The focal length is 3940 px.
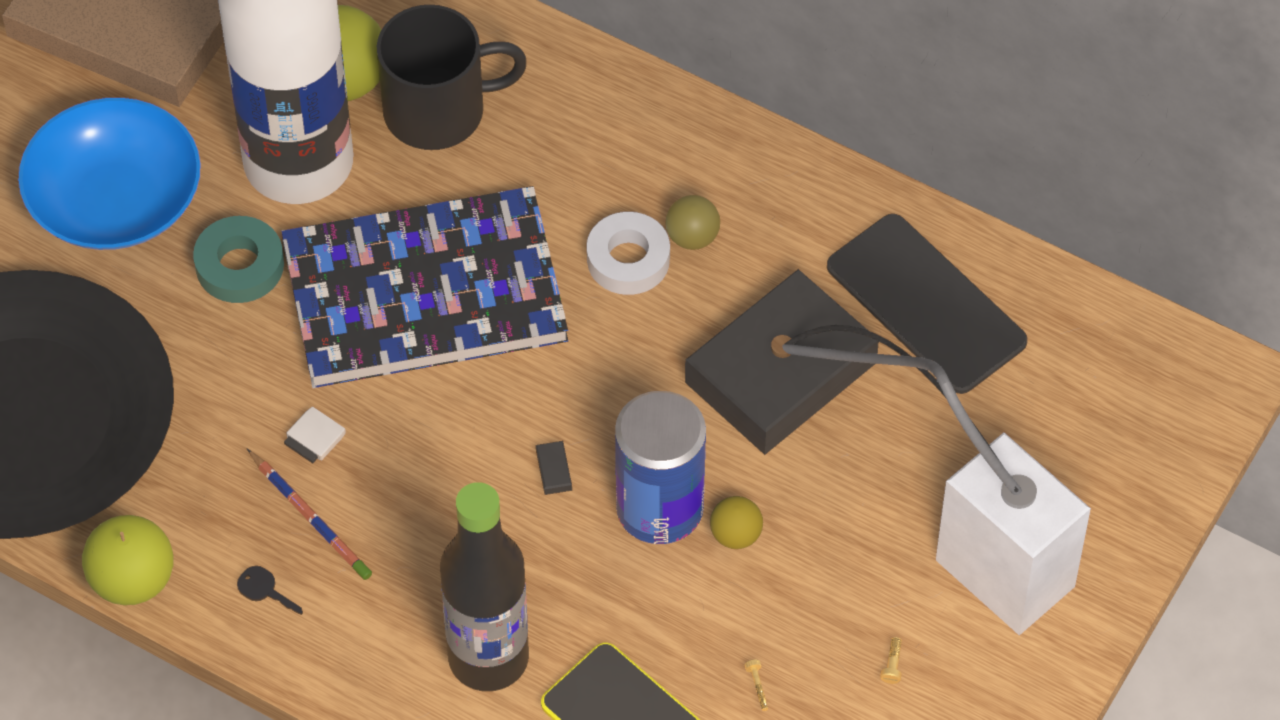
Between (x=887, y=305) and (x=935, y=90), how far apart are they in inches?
16.84

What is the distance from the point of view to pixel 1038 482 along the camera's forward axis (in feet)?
9.306

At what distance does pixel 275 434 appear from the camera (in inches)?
118.10

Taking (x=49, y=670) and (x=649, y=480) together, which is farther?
(x=49, y=670)

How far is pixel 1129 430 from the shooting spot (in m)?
3.002

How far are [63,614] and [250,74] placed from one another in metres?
0.887

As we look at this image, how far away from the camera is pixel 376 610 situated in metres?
2.921

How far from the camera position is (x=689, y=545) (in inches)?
116.13

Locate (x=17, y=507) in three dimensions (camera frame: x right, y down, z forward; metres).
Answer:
(-0.467, 0.111, 2.955)

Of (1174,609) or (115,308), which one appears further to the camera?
(1174,609)

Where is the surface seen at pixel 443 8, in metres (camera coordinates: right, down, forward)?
(-0.155, -0.277, 3.104)

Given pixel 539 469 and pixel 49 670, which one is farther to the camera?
pixel 49 670

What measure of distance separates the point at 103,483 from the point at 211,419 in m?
0.101

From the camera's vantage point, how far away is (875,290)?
3.058 meters

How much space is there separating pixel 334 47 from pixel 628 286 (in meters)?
0.296

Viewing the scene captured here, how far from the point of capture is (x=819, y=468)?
2984mm

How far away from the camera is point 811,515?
2963 millimetres

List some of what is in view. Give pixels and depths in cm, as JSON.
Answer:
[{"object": "phone", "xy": [927, 302], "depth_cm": 305.2}, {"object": "plug", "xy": [314, 435], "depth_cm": 299.0}]
